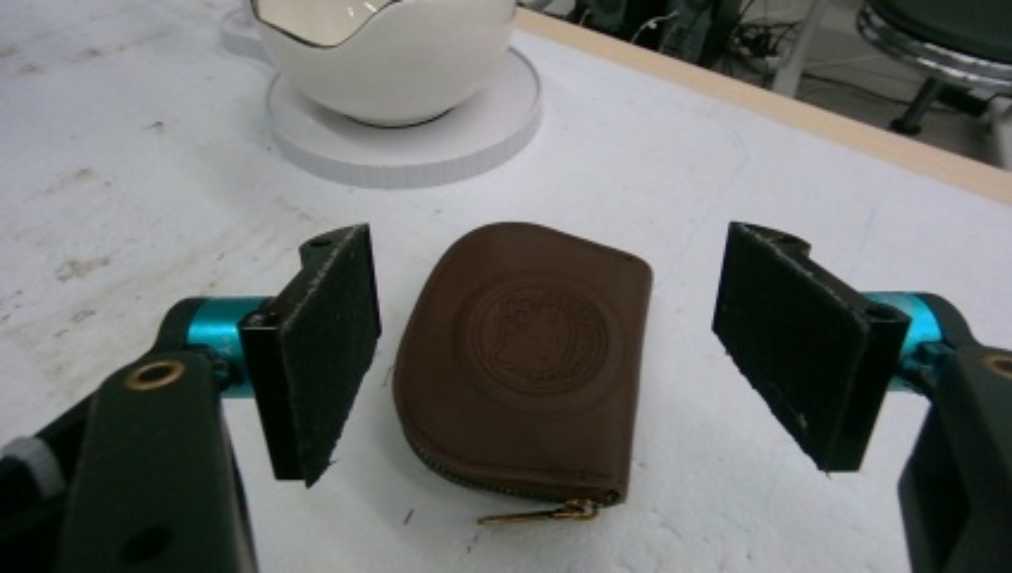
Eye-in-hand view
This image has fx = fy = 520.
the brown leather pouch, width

0.080 m

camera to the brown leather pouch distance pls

0.176 m

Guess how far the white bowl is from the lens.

0.233 m

